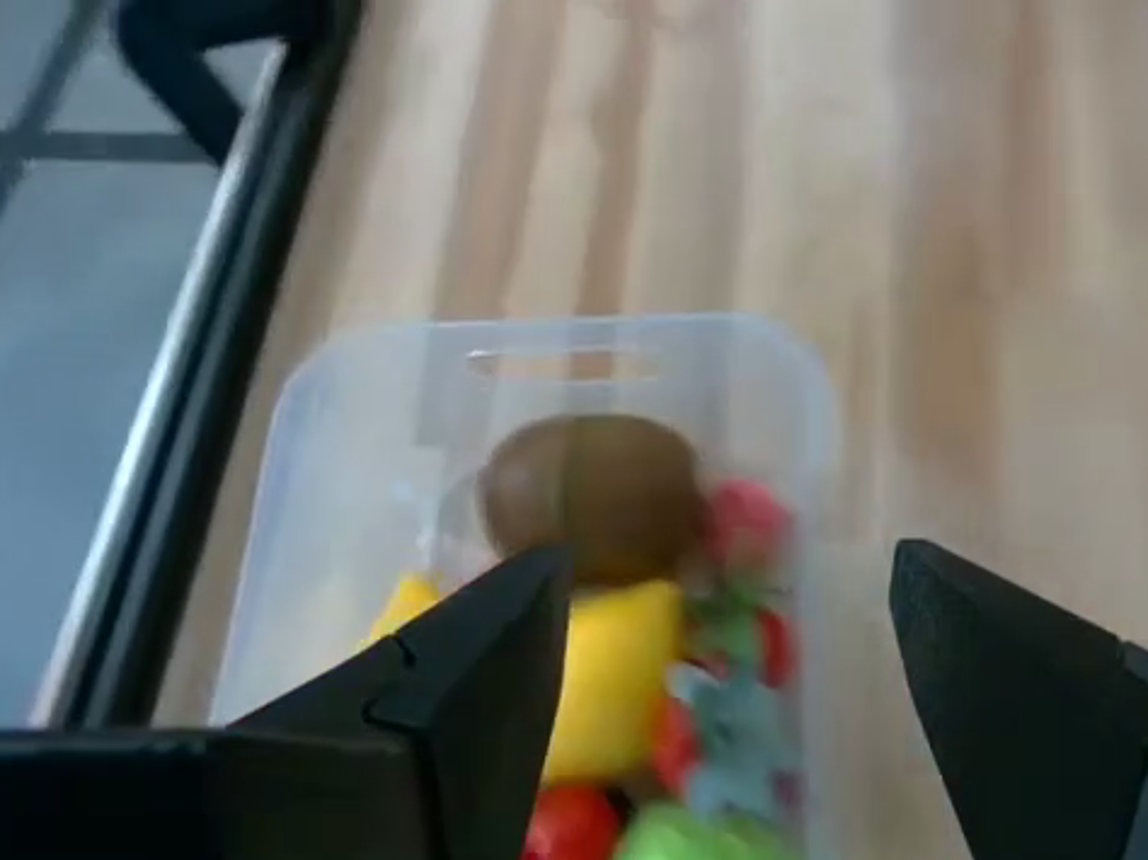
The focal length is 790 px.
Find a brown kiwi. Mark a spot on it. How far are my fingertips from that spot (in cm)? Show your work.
Where the fingertips would meet: pixel (750, 581), depth ≈ 11.0 cm
Brown kiwi: pixel (599, 485), depth ≈ 21.2 cm
Forward = object depth - fingertip depth = 21.2 - 11.0 = 10.2 cm
Right of the fingertips ≈ -3.1 cm
Down from the fingertips ≈ -0.8 cm
Total distance = sqrt(forward^2 + right^2 + down^2) = sqrt(10.2^2 + (-3.1)^2 + (-0.8)^2) = 10.7 cm
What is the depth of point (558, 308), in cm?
29.5
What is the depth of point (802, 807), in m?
0.224
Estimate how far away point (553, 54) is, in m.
0.343
